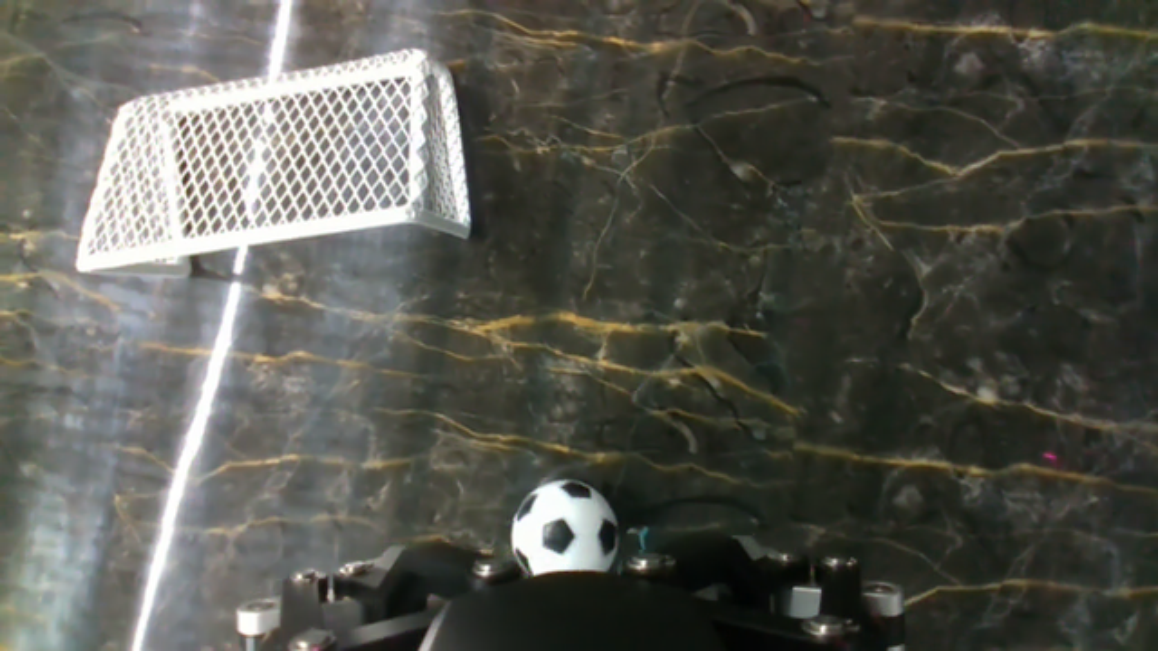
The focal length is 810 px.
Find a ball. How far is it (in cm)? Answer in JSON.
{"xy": [565, 527], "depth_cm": 26.0}
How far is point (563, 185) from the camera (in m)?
0.295
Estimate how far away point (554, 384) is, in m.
0.295
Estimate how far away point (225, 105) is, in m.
0.308
